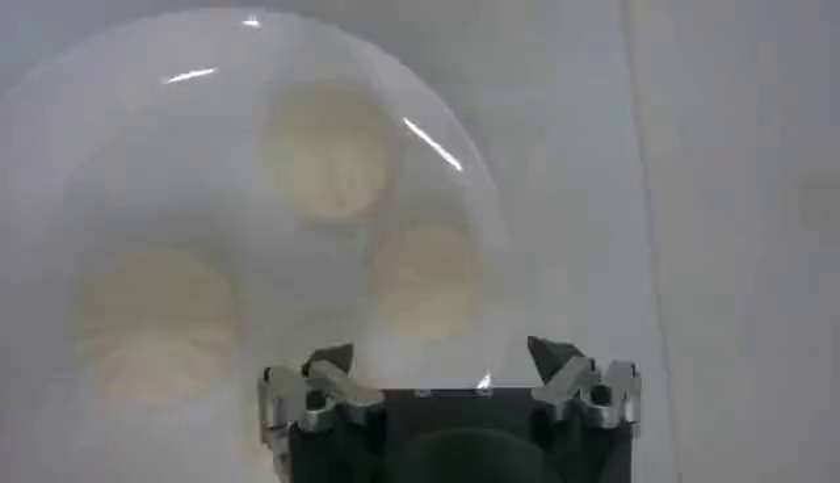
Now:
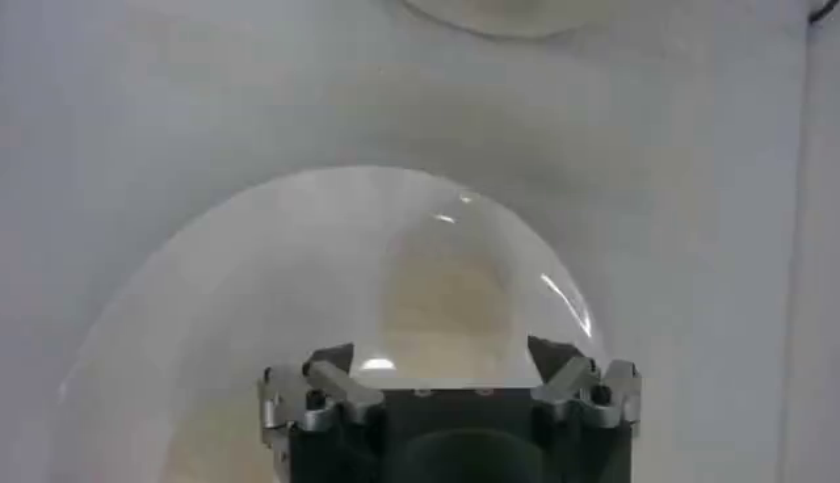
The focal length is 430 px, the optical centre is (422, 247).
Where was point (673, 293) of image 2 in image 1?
[536, 117]
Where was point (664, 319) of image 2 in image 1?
[532, 140]
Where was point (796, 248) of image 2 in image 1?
[629, 69]
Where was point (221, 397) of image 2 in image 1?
[113, 265]
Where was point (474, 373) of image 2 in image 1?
[369, 206]
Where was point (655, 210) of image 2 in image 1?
[504, 45]
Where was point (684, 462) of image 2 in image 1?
[574, 261]
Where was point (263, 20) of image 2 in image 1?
out of view
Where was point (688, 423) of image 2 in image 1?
[571, 228]
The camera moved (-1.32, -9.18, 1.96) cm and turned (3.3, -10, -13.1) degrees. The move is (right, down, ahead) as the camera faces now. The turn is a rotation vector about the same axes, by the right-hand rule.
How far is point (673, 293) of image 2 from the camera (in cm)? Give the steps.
In image 1: (536, 117)
Lens distortion: small
Corrected for the turn = (536, 117) rotated by (-3.3, 10, 13.1) degrees = (644, 175)
Parallax in y = 175 - 293 = -118 px
Pixels from centre = 175 - 247 = -72 px
Depth = (focal length · move down - pixels from centre · move ahead) / parallax = (430 · (-9.18) - (-72) · 1.96) / (-118) = (-3947.4 - (-141.12)) / (-118) = -3806.28 / (-118) = 32.3 cm
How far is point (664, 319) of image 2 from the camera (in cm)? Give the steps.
In image 1: (532, 140)
Lens distortion: small
Corrected for the turn = (532, 140) rotated by (-3.3, 10, 13.1) degrees = (635, 197)
Parallax in y = 197 - 319 = -122 px
Pixels from centre = 197 - 247 = -50 px
Depth = (focal length · move down - pixels from centre · move ahead) / parallax = (430 · (-9.18) - (-50) · 1.96) / (-122) = (-3947.4 - (-98)) / (-122) = -3849.4 / (-122) = 31.6 cm
